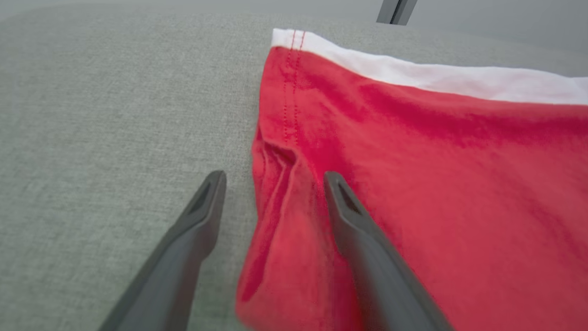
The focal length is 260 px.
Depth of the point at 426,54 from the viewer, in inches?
8.8 inches
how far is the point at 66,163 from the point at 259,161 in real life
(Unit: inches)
3.7 inches
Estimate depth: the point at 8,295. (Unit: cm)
8.2 centimetres
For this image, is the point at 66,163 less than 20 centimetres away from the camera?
yes
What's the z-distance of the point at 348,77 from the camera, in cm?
15.2 centimetres
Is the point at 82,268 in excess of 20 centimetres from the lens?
no
